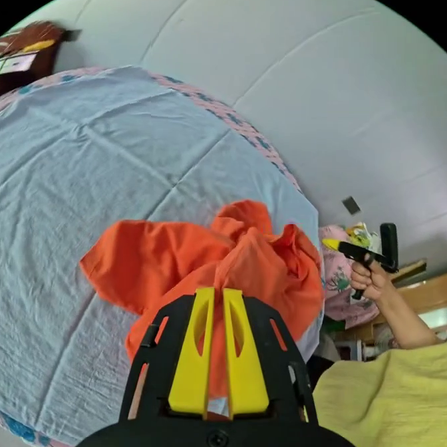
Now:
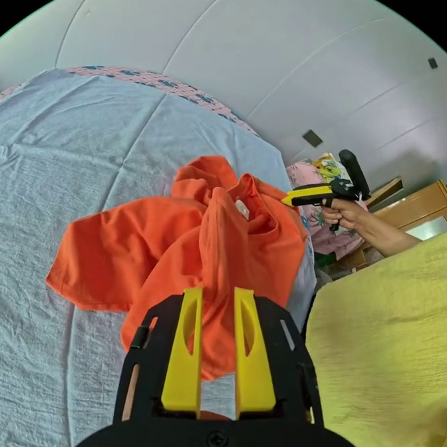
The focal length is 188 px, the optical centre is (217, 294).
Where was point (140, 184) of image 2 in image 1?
[186, 208]
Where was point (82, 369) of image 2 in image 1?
[81, 350]
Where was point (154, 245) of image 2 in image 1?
[183, 265]
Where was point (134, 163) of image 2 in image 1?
[186, 186]
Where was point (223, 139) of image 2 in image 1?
[269, 187]
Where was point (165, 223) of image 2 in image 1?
[197, 250]
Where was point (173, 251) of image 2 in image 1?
[197, 275]
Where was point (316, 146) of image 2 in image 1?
[353, 214]
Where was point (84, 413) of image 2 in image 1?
[66, 388]
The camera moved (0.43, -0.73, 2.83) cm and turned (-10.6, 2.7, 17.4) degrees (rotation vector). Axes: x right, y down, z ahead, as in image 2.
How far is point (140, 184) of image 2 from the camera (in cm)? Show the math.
Match in image 1: (186, 208)
Lens distortion: too large to triangulate
Depth ≈ 36.5 cm
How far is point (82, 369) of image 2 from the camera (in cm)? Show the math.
Match in image 1: (81, 350)
Lens distortion: too large to triangulate
Depth ≈ 23.3 cm
